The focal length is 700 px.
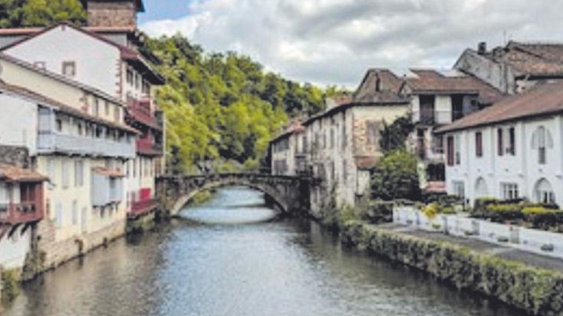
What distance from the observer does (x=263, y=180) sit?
65280 mm

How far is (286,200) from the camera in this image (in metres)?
66.3

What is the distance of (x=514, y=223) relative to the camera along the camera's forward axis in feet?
102

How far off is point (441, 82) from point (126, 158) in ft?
79.0

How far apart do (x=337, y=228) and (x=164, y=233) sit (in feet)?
41.5

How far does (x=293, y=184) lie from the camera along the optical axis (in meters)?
66.7

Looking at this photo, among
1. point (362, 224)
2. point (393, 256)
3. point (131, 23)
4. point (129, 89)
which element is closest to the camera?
point (393, 256)

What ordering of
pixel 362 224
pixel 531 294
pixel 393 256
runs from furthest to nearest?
pixel 362 224, pixel 393 256, pixel 531 294

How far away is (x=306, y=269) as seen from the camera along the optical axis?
109 feet

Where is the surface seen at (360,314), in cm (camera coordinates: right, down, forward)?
(259, 516, 2340)

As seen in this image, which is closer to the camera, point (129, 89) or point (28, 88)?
point (28, 88)

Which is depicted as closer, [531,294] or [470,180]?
[531,294]

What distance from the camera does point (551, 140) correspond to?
110ft

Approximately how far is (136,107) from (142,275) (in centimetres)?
2532

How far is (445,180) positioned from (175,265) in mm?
23531

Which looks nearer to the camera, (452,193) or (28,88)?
(28,88)

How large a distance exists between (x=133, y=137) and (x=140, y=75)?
980 centimetres

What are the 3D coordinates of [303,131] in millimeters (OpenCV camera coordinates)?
(2456, -2924, 78009)

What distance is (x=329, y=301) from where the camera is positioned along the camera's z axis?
25.5 m

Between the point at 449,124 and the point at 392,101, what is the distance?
4936 mm

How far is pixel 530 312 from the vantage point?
21.9 metres

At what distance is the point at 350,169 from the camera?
5316 centimetres

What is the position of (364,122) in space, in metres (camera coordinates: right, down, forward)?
(6.21, -2.69, 53.04)
